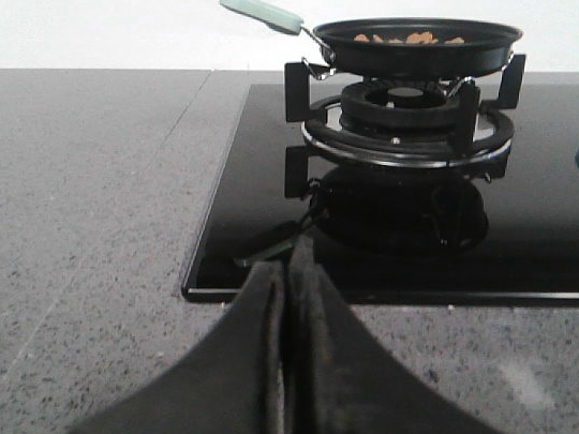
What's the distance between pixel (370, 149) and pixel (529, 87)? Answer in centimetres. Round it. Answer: approx. 32 centimetres
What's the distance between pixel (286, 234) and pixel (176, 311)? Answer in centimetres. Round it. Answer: approx. 8 centimetres
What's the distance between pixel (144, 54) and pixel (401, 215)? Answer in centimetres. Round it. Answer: approx. 51 centimetres
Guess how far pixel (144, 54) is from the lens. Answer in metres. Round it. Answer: approx. 0.70 metres
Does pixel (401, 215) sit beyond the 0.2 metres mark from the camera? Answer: yes
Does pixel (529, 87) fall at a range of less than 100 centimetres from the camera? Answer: yes
